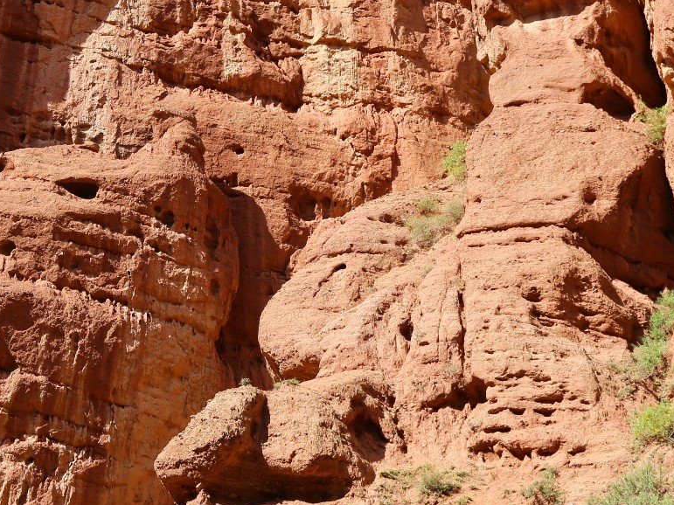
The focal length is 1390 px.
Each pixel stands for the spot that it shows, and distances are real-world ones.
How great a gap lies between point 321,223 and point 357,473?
8.61m

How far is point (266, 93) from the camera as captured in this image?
2581 centimetres

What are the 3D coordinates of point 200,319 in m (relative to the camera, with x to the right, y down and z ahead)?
(-2.17, 1.07, 22.15)

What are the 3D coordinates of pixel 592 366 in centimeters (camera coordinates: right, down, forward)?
(288, 129, 1674)

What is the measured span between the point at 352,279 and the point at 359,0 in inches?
322

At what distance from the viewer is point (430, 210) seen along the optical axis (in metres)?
21.8

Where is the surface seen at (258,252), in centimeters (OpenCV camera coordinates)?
(-134, 1, 2378)

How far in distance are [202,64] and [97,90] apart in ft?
6.96

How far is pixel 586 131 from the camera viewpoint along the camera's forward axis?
63.7 feet

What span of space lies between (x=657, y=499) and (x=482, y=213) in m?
5.79

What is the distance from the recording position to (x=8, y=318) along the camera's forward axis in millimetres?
20629

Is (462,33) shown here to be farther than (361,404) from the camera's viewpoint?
Yes

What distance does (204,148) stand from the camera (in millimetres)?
24541

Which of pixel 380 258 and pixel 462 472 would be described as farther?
pixel 380 258

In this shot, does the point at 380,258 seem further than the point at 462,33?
No

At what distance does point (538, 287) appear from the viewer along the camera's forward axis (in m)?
17.8

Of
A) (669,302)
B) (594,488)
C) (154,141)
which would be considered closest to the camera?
(594,488)

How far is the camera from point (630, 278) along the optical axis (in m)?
18.7

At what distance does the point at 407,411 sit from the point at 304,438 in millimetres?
1457

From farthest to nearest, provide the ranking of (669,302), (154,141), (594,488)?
(154,141), (669,302), (594,488)

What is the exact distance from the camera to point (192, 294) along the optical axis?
72.6 feet

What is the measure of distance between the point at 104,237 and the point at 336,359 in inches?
204

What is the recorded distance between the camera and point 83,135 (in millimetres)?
24278
